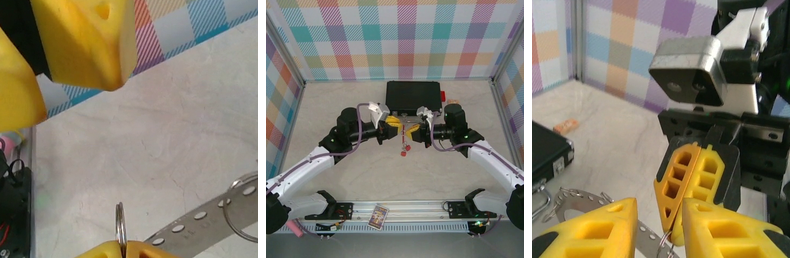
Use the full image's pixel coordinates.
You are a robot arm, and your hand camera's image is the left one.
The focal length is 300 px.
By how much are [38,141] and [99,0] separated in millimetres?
603

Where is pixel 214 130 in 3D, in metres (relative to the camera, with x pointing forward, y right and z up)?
(0.478, 0.135, -0.002)

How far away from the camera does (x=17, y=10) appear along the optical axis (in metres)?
0.129

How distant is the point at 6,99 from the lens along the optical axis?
70 millimetres

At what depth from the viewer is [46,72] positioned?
0.144 meters

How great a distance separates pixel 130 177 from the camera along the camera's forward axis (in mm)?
467

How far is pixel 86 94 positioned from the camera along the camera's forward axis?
2.520 feet

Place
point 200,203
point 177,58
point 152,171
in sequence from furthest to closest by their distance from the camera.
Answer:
point 177,58
point 152,171
point 200,203

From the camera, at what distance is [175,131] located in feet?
1.672

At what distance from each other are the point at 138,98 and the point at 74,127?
0.488ft

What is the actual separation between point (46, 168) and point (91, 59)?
19.92 inches

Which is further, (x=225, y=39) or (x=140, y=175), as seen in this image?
(x=225, y=39)

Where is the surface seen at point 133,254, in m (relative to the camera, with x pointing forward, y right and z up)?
(0.079, 0.001, -0.034)

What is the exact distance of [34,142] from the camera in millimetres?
654

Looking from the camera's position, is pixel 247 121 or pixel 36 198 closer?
pixel 247 121

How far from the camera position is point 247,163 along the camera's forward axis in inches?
16.02

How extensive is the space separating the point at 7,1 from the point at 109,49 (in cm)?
7.3
